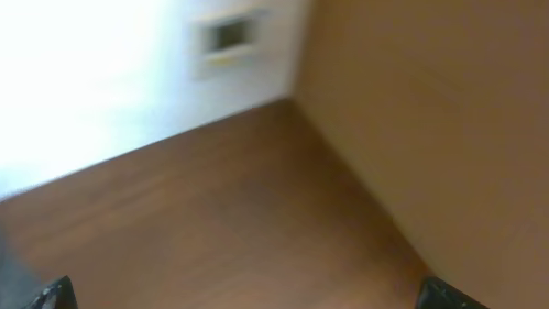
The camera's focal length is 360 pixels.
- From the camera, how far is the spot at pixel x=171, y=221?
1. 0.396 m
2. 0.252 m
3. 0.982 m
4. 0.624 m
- 4
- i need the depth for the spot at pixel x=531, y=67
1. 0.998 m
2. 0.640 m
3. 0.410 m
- 3
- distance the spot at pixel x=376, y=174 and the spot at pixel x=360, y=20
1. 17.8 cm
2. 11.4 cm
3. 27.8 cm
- 3
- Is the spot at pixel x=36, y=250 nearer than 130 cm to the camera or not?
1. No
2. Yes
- 2
